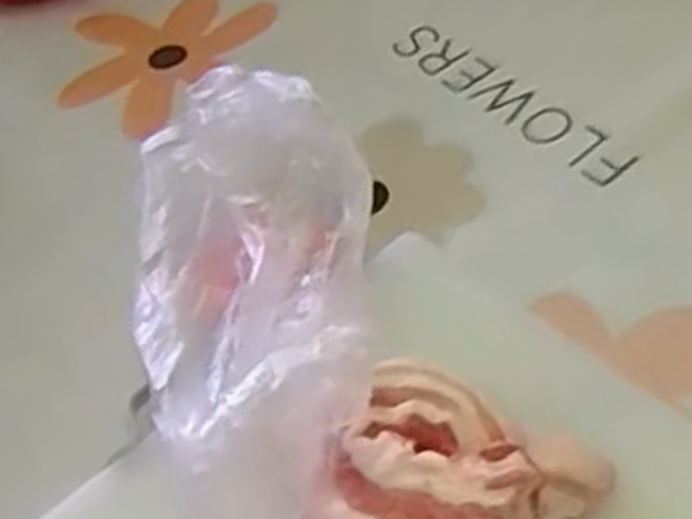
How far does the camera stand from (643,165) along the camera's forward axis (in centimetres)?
74.3

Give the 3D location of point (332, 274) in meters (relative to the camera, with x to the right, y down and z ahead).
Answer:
(-0.005, 0.006, 0.521)

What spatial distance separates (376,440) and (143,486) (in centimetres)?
12.5

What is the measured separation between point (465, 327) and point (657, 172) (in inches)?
7.89

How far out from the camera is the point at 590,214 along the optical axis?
0.722 metres

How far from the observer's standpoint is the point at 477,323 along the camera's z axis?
0.637 meters

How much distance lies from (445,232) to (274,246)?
0.204m

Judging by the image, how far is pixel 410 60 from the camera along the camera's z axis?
0.852m

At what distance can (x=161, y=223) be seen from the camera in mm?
653

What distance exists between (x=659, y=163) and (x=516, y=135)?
104 millimetres

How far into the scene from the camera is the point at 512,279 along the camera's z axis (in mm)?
676

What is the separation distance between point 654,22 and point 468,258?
0.282 metres

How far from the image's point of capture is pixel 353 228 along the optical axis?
1.742ft

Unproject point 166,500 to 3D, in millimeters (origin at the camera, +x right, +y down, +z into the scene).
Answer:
(-85, 115, 571)

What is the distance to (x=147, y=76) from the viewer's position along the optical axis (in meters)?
0.863

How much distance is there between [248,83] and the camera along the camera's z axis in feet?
2.021

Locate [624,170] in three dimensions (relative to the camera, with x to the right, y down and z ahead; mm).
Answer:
(186, -59, 741)

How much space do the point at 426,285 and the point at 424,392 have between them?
0.380 feet
